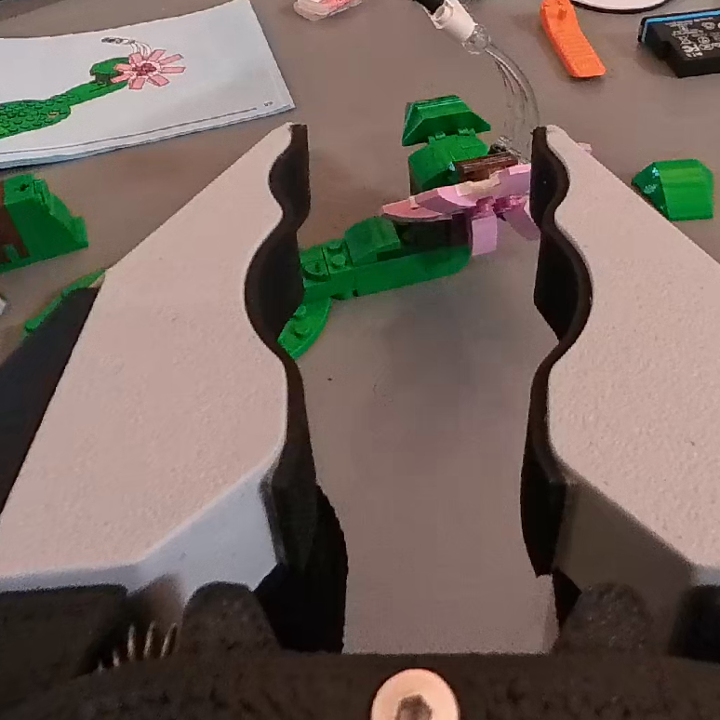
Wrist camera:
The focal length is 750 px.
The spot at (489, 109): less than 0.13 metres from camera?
No
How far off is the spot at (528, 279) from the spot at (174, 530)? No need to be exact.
~0.20 metres
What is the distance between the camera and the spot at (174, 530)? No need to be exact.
~0.07 metres
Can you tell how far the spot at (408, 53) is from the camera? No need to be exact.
~0.36 metres
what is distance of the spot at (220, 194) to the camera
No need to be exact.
~0.11 metres
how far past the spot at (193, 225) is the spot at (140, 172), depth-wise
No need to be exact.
~0.21 metres
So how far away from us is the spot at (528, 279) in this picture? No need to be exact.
~0.25 metres
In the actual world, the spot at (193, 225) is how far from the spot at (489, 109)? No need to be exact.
~0.24 metres
